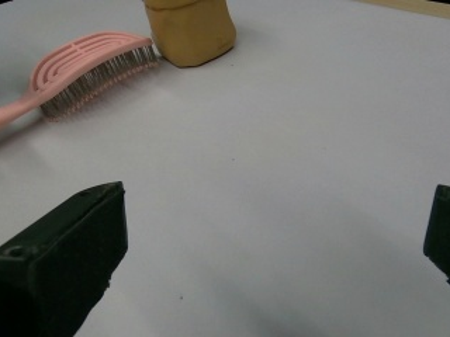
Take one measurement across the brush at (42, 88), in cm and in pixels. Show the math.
Actual size: about 4.7 cm
Edge pixels: (33, 71), (59, 118)
Size in the image = sqrt((59 - 33)^2 + (118 - 71)^2) = 54 px
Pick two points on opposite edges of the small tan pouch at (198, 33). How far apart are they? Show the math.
Actual size: about 8.2 cm
Edge pixels: (152, 33), (235, 33)
Size in the image = 235 - 152 = 83 px
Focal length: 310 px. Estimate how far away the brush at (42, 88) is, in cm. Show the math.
Depth = focal length * actual size / size in the image = 310 * 4.7 / 54 = 27.0 cm
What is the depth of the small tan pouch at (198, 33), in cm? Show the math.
Depth = focal length * actual size / size in the image = 310 * 8.2 / 83 = 30.6 cm
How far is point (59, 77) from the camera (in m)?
0.258
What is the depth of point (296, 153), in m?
0.213
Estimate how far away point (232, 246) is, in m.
0.172
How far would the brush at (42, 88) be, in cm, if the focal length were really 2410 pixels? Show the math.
Depth = focal length * actual size / size in the image = 2410 * 4.7 / 54 = 209.8 cm
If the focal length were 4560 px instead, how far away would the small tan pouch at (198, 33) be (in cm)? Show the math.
Depth = focal length * actual size / size in the image = 4560 * 8.2 / 83 = 450.5 cm
